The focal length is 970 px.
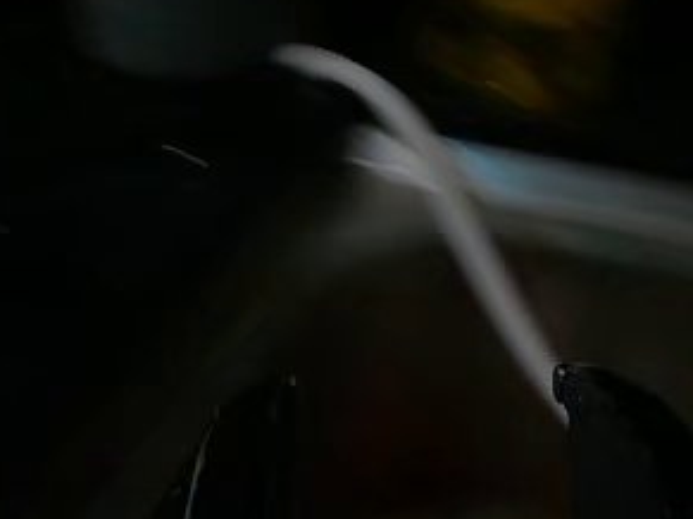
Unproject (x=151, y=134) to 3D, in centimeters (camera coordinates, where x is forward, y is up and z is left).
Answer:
(37.0, 4.9, 7.6)

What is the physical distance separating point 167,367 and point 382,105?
152 millimetres

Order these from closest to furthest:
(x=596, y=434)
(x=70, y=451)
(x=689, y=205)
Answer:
(x=596, y=434) < (x=70, y=451) < (x=689, y=205)

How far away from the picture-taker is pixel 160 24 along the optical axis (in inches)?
15.02

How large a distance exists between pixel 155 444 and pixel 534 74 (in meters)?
0.221

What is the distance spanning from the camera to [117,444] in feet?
0.857

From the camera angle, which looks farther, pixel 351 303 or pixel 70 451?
pixel 351 303

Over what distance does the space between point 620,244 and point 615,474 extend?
0.286 metres

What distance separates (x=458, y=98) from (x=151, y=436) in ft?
0.668

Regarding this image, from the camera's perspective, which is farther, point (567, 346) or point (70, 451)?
point (567, 346)

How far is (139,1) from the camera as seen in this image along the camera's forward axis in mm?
379

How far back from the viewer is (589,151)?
1.225ft

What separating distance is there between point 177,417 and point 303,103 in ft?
0.519

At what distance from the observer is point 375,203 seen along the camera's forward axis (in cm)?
37.8

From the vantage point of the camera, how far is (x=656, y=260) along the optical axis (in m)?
0.362

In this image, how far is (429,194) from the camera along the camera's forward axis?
37.7 centimetres

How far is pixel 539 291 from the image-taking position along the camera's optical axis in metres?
0.377

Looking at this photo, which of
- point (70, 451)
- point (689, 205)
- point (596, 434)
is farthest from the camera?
point (689, 205)

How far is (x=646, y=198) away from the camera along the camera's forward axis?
0.362m

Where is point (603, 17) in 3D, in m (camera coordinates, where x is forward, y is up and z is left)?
(0.376, 0.097, -0.103)

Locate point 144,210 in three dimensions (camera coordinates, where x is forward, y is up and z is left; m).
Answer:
(0.330, 0.017, 0.071)
